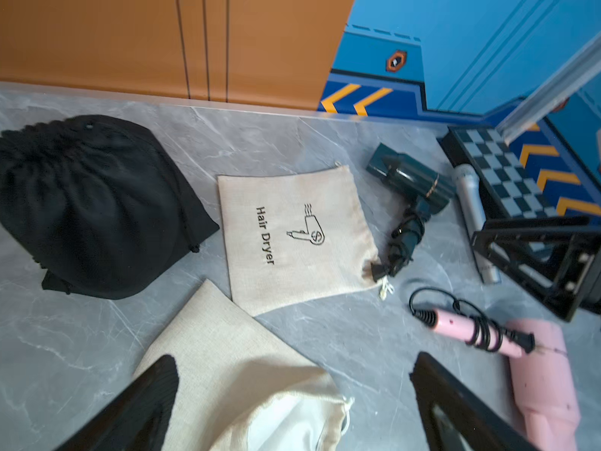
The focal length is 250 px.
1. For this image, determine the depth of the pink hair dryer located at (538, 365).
The camera is 35.3 cm from the pink hair dryer located at (538, 365).
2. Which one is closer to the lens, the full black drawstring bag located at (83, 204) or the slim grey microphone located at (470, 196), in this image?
The full black drawstring bag, it seems.
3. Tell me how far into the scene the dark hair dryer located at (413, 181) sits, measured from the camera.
It's 46.1 cm away.
